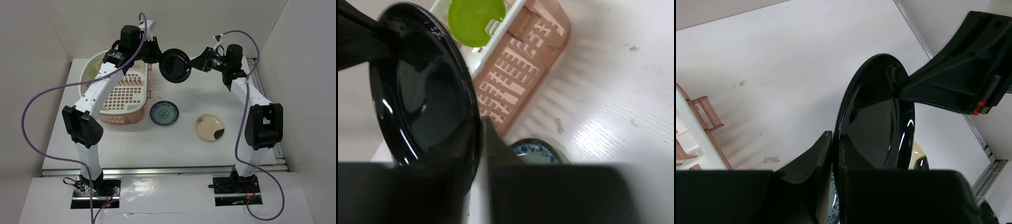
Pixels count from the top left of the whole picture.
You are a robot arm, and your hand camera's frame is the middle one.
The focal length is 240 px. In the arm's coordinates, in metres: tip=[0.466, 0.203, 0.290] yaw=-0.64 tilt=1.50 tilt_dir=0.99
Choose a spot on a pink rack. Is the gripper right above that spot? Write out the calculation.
Pink rack: pixel (531, 60)
Spot straight below the gripper: (622, 191)
Offset right in the picture ≈ -0.065 m
Offset up in the picture ≈ 0.215 m
Picture right, in the arm's axes = (cos(yaw), sin(yaw)) = (cos(-0.64), sin(-0.64)) = (0.802, -0.597)
Picture up, in the arm's axes = (-sin(yaw), cos(yaw)) = (0.597, 0.802)
Move = offset right × picture right + offset up × picture up = -0.065 × (0.802, -0.597) + 0.215 × (0.597, 0.802) = (0.076, 0.211) m
Goal = tip + move = (0.466, 0.203) + (0.076, 0.211) = (0.542, 0.414) m
Distance to move = √(0.076² + 0.211²) = 0.224 m
Lined up (within 0.02 m)? 0.224 ≥ 0.02, so no
